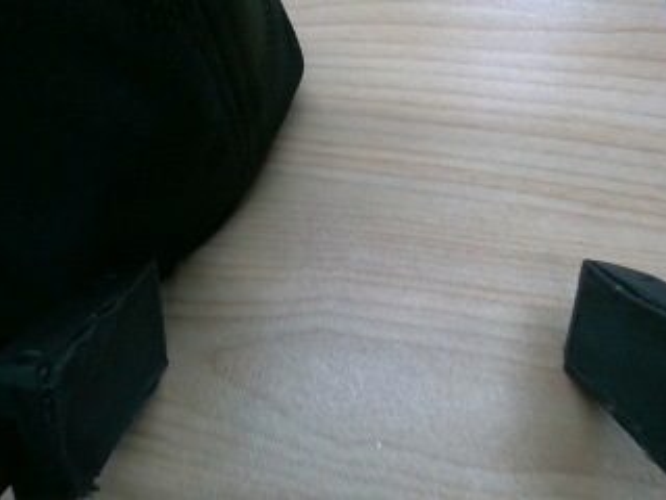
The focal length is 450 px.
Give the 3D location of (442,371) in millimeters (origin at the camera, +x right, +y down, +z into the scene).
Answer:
(24, 27, 102)

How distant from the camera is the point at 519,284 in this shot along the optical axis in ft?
0.37

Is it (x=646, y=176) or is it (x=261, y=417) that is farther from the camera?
(x=646, y=176)

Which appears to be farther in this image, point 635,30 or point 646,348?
point 635,30

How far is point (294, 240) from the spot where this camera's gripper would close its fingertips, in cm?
1.9

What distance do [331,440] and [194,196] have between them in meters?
0.06

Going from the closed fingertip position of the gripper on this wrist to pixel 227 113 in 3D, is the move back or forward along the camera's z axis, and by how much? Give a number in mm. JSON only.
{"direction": "back", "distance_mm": 20}

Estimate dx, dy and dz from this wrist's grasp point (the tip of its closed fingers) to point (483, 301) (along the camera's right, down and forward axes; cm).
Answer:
(3.0, 0.6, -0.3)

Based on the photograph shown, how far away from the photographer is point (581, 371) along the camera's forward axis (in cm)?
8.5

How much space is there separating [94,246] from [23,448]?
34 millimetres

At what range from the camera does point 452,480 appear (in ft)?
0.30

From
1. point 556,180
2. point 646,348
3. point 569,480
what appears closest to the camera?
point 646,348

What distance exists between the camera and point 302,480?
9.2 cm

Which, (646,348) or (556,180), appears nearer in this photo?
(646,348)

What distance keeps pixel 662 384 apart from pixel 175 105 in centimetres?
8.8

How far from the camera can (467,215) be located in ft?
0.40

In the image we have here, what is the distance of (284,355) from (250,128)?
0.176 ft

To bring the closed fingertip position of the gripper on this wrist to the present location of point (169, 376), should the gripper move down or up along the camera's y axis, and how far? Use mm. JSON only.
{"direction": "down", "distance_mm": 22}

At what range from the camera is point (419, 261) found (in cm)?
11.5

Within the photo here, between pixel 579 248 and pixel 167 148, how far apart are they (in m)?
0.10

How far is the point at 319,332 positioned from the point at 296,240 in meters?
0.03

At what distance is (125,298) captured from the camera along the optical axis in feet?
0.24

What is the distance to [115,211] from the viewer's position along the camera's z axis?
0.277 ft

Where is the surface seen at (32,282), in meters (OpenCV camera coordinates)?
(-0.057, 0.006, 0.084)

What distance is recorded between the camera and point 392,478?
0.09 meters

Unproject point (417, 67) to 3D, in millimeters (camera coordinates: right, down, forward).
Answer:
(27, -59, 147)

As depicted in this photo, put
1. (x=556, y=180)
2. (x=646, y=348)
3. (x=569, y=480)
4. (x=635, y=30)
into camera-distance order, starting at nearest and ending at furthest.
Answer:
(x=646, y=348)
(x=569, y=480)
(x=556, y=180)
(x=635, y=30)
